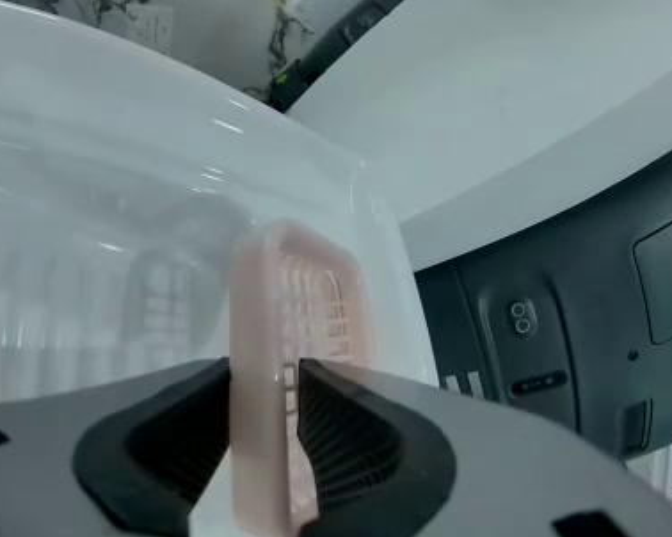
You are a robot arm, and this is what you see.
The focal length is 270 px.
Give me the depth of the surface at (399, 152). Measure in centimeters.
21 centimeters
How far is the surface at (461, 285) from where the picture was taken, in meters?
0.45 meters
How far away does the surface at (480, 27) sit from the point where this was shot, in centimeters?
16 centimeters
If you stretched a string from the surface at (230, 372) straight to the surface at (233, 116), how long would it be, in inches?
5 inches
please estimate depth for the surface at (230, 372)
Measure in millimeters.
102 millimeters
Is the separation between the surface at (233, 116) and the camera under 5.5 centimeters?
nope
